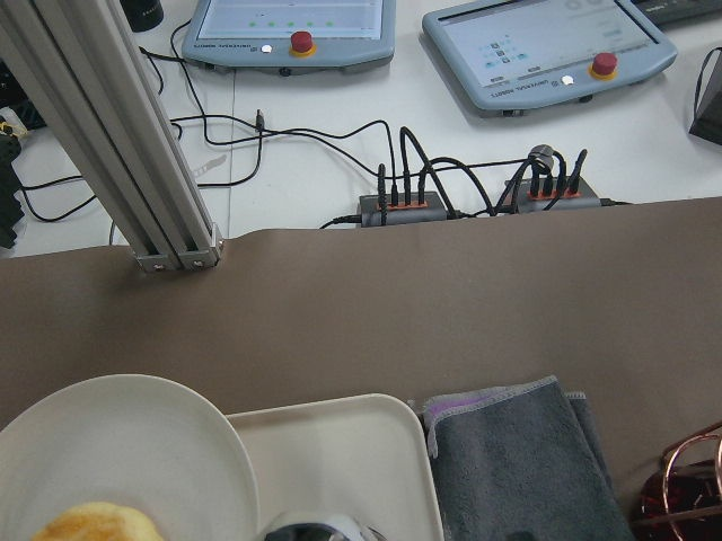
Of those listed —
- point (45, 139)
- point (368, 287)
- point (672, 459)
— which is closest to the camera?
point (672, 459)

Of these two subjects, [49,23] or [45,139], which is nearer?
[49,23]

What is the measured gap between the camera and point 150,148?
1.102 ft

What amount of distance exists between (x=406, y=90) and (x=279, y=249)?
14.59 inches

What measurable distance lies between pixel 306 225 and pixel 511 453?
1.129 ft

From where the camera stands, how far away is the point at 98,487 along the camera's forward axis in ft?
1.17

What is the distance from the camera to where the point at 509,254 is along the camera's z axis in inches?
18.30

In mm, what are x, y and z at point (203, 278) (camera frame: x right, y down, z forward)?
(-136, 5, 452)

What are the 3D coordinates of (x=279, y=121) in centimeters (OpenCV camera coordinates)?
(-10.9, -20.2, 69.5)

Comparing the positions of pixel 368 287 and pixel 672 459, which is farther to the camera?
pixel 368 287

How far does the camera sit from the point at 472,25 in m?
0.75

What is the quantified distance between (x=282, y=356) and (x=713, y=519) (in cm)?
29.4

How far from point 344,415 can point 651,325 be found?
0.855 ft

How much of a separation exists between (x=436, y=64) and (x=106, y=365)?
1.926ft

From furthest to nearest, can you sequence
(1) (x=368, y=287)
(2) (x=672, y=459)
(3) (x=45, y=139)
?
(3) (x=45, y=139) > (1) (x=368, y=287) > (2) (x=672, y=459)

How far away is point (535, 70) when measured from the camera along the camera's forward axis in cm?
69.5

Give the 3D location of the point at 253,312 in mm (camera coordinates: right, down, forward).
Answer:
(-90, 33, 436)

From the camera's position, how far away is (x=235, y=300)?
442 mm

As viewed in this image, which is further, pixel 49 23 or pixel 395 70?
pixel 395 70

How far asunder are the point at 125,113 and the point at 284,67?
1.458 ft

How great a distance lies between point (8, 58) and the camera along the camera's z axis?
0.28 metres

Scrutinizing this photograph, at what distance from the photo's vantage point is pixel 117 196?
0.37 metres

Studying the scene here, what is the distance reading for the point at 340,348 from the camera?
0.42m
